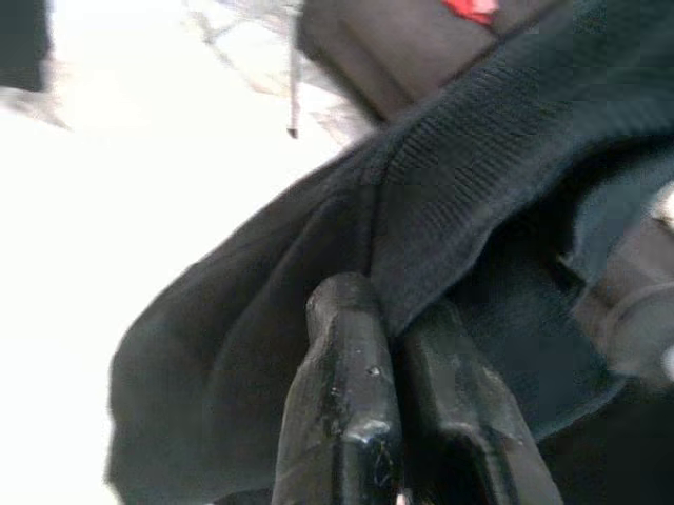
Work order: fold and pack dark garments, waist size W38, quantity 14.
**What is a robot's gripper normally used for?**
Grasping and holding objects.

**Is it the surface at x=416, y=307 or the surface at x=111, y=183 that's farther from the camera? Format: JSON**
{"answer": "surface at x=111, y=183"}

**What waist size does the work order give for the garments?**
The work order gives the waist size as W38.

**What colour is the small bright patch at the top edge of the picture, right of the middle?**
Red.

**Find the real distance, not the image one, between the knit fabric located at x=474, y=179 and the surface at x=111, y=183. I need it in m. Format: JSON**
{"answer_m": 0.915}

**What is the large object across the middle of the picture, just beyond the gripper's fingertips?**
It is a dark piece of cloth with a ribbed band, probably a garment.

